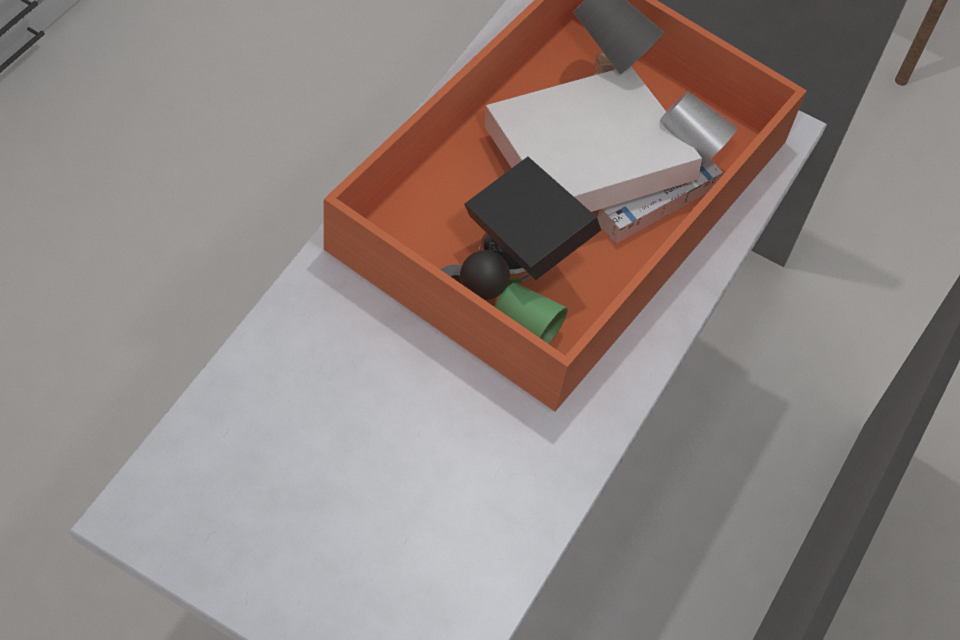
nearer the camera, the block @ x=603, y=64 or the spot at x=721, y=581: The block @ x=603, y=64
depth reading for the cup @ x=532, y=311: 6.7 ft
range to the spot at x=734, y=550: 8.9 ft
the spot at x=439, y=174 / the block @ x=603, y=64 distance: 1.1 ft
